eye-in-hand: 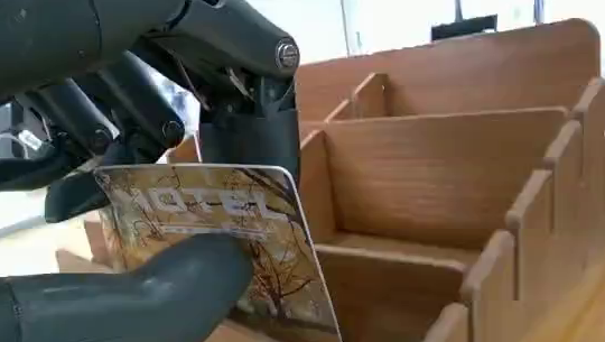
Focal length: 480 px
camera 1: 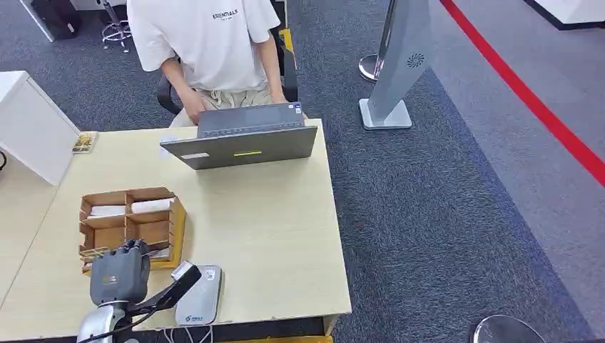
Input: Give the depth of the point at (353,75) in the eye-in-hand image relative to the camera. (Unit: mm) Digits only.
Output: 262
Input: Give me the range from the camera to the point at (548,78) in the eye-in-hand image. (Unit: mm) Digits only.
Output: 186
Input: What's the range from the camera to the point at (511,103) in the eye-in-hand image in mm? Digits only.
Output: 197
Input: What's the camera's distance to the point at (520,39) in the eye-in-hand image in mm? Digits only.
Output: 190
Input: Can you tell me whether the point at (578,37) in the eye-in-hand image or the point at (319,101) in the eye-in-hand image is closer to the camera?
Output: point at (578,37) in the eye-in-hand image
